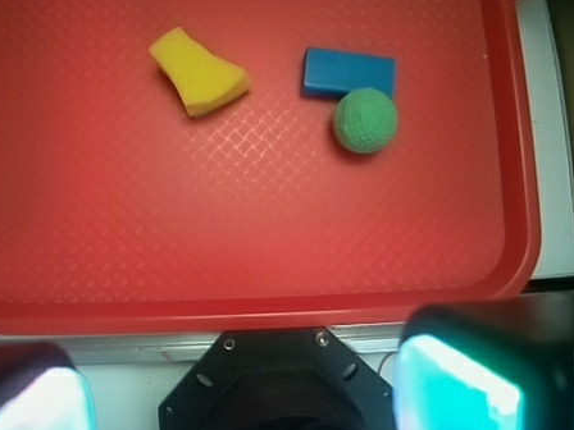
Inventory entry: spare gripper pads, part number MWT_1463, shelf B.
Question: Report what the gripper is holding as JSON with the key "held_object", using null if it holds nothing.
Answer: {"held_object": null}

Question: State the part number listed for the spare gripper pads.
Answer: The part number for the spare gripper pads is MWT_1463.

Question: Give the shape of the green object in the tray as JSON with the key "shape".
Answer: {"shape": "sphere"}

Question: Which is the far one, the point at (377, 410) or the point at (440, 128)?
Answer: point at (440, 128)

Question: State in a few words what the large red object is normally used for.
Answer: Holding or carrying items

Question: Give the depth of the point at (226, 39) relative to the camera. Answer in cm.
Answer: 29.0

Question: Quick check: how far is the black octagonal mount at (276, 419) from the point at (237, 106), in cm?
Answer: 19.5

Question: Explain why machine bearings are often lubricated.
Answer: Lubrication reduces friction and wear between the moving parts of a bearing.

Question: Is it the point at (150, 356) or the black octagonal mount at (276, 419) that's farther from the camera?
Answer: point at (150, 356)

